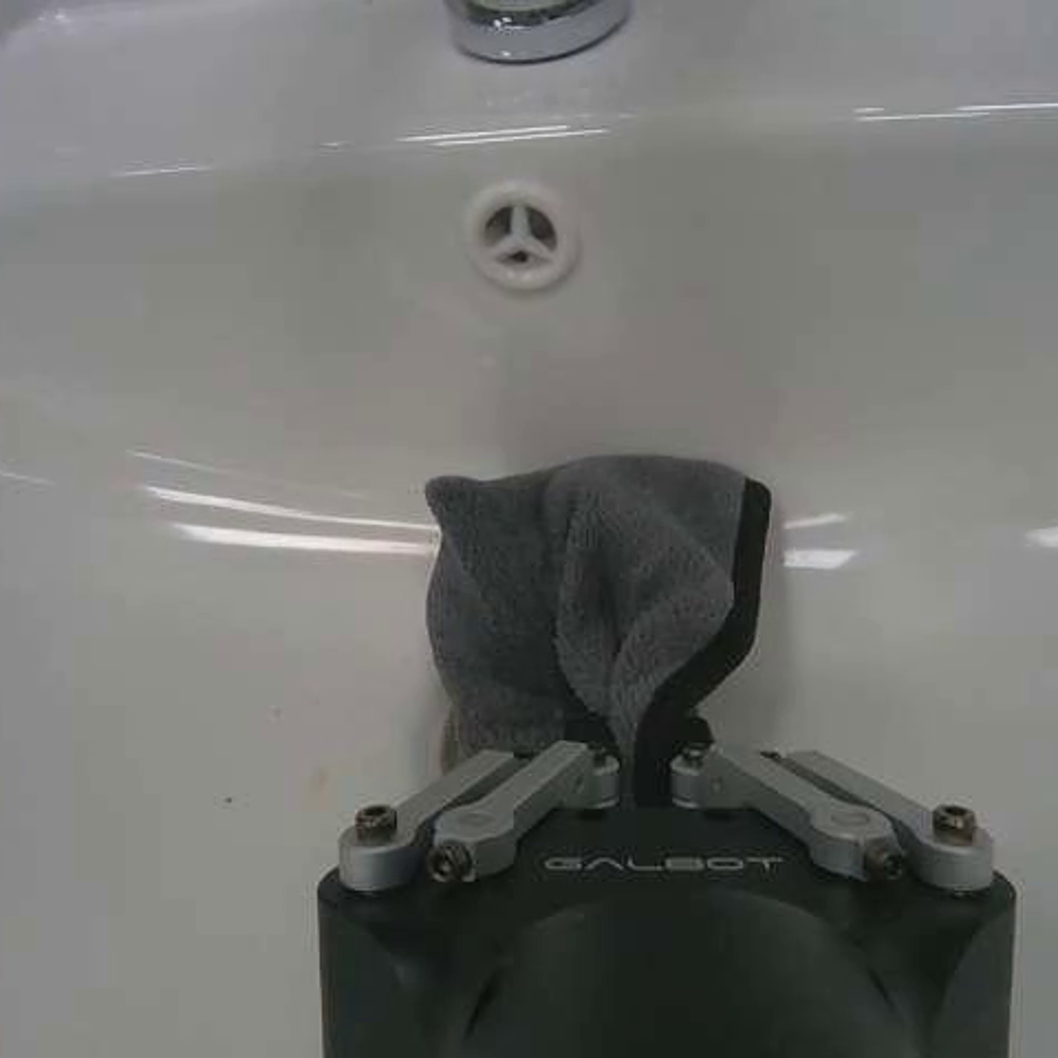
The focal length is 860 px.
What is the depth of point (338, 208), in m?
0.217
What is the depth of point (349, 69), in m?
0.230
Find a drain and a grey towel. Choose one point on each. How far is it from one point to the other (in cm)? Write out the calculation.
Drain: at (521, 236), depth ≈ 21.2 cm
Grey towel: at (594, 585), depth ≈ 19.5 cm
Gap in the image plane ≈ 8.7 cm
Depth gap = 21.2 - 19.5 = 1.7 cm
Straight-line distance = √(gap in the image plane² + depth gap²) = √(8.7² + 1.7²) = 8.9 cm
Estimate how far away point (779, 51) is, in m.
0.207
